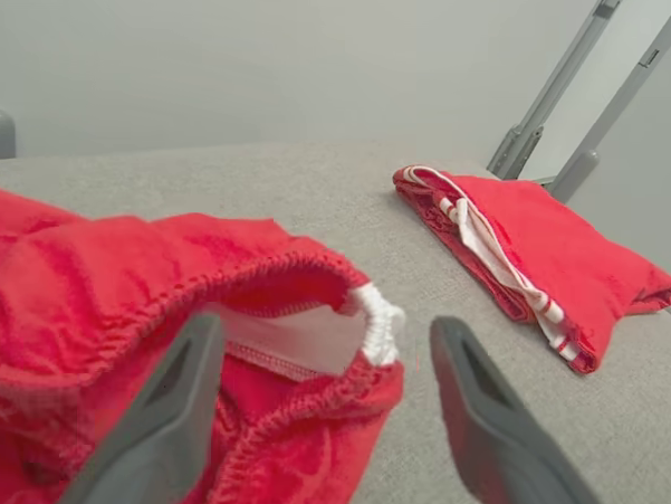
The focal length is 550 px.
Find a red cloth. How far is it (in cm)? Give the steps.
Pixel: (571, 281)
Endpoints: (434, 169), (617, 319)
Size in the image = sqrt((617 - 434)^2 + (319 - 169)^2) = 237 px
Real size: about 17.0 cm
Depth = focal length * real size / size in the image = 550 * 17.0 / 237 = 39.5 cm
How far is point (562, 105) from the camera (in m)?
1.17
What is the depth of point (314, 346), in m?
0.17
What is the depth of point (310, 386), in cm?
16.5
